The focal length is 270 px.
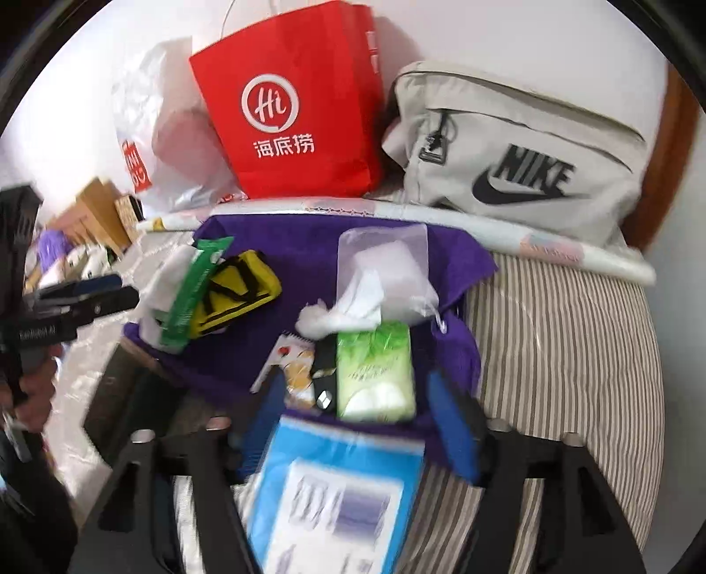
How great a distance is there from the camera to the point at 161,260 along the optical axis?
1.191 ft

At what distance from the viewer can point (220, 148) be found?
1.187ft

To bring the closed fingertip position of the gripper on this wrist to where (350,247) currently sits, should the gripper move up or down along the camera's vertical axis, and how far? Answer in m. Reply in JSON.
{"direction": "up", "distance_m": 0.087}

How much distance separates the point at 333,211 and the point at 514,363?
24.2 centimetres

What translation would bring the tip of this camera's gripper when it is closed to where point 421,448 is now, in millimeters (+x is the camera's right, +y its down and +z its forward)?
(33, 44, 0)

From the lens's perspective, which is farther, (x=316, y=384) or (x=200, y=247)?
(x=200, y=247)

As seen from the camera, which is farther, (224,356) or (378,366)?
(224,356)

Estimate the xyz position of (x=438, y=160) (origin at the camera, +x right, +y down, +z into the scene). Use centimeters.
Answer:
(8.6, -15.0, 25.7)

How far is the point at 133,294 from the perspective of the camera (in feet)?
0.501

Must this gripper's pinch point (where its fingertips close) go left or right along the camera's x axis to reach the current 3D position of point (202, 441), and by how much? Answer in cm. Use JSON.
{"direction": "left", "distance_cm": 4.8}

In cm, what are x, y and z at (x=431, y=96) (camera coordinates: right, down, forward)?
(7.9, -22.0, 22.7)

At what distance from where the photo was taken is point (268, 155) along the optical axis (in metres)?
0.327

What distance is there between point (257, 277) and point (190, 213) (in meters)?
0.233

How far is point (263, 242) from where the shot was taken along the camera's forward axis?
1.045 feet

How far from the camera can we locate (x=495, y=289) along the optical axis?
24.9 centimetres

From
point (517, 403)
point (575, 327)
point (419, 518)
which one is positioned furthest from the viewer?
point (575, 327)

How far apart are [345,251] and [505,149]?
0.199 meters

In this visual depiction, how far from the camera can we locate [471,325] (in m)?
0.232

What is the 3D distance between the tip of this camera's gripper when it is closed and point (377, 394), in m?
0.057

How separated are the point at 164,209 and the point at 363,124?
37.0cm

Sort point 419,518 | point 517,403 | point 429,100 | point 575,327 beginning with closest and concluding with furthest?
point 419,518 < point 517,403 < point 575,327 < point 429,100

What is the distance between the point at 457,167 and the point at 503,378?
214 millimetres

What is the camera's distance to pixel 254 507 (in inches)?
4.56

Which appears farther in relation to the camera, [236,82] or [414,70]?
[236,82]

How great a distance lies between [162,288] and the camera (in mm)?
233

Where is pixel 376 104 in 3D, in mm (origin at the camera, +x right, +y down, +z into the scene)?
(23, -251, 283)

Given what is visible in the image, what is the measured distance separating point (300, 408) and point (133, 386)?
0.502ft
